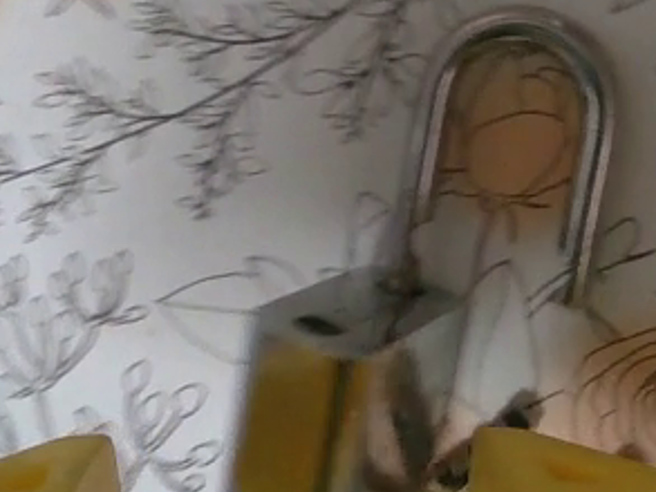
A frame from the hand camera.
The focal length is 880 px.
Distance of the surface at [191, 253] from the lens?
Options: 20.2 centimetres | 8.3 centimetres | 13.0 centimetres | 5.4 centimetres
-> 13.0 centimetres
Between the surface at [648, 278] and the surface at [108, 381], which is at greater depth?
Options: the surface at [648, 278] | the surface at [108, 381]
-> the surface at [108, 381]
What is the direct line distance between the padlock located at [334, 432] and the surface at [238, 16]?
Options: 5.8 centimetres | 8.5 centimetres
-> 5.8 centimetres
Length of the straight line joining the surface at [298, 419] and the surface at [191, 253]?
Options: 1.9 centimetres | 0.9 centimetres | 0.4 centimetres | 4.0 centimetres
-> 4.0 centimetres
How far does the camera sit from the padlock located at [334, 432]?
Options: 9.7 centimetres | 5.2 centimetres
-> 9.7 centimetres
